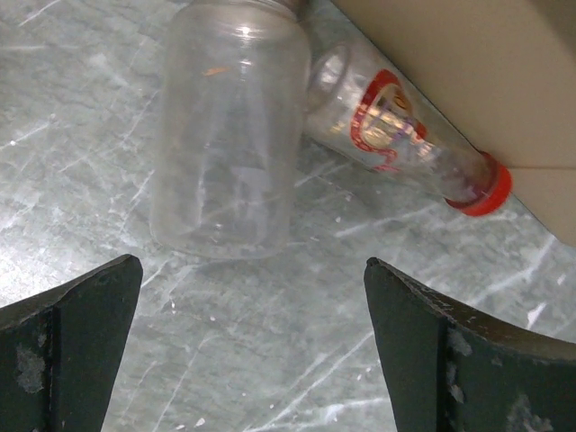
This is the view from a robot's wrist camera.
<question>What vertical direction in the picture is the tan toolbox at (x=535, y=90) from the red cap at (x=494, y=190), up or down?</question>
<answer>up</answer>
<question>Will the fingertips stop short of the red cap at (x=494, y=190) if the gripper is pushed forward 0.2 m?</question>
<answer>no</answer>
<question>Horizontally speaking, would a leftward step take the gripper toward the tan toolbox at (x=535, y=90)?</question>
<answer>no</answer>
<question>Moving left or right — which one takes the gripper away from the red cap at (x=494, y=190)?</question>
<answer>left</answer>
